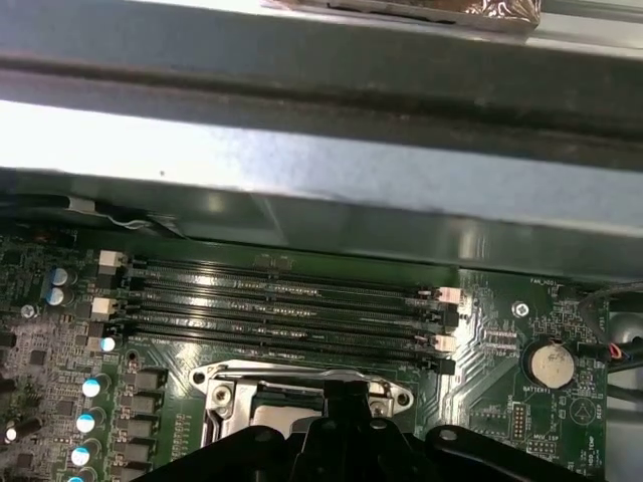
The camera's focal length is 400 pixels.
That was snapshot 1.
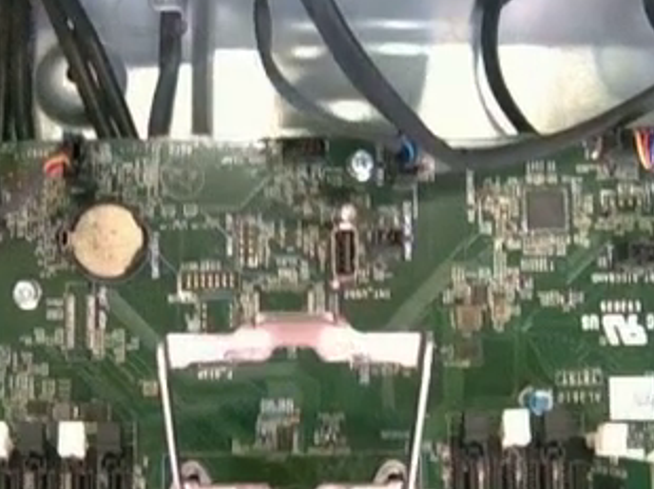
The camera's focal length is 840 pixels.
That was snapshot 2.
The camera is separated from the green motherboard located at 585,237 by 9.5 in.
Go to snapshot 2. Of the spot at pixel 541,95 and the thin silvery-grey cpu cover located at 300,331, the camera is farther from the spot at pixel 541,95.
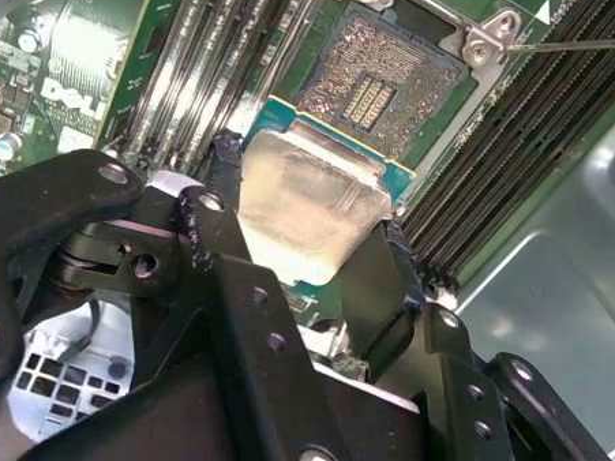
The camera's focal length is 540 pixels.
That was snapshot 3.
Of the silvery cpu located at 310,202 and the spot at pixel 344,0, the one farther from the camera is the spot at pixel 344,0.
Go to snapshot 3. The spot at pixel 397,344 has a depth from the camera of 4.8 in.
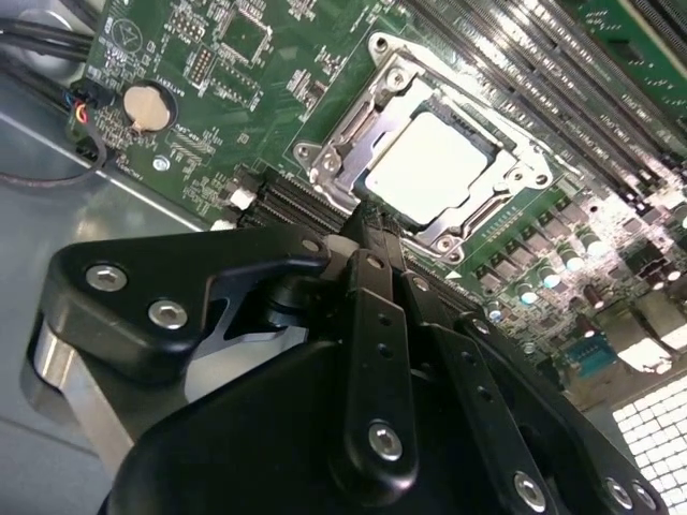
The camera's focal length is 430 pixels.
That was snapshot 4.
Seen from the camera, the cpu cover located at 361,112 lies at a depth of 6.9 in.
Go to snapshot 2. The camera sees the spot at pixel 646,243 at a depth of 9.4 in.
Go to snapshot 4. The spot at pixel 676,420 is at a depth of 8.0 in.
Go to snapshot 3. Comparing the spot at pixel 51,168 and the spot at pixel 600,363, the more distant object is the spot at pixel 600,363.
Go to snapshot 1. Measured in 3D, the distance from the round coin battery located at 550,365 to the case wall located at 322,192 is 7.3 in.
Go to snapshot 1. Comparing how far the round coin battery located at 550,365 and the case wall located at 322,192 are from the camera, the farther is the round coin battery.
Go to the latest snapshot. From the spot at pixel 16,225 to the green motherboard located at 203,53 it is 3.9 in.
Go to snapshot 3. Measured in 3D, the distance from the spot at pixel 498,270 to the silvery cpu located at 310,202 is 5.4 in.
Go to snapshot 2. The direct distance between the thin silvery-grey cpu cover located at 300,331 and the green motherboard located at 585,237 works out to 3.3 in.
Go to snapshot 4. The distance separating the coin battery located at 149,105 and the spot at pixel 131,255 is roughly 5.1 in.
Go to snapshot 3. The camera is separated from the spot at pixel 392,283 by 5.3 in.
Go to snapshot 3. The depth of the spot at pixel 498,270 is 9.9 in.
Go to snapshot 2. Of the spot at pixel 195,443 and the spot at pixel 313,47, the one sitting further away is the spot at pixel 313,47.
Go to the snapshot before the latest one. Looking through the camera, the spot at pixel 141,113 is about 8.0 in away.
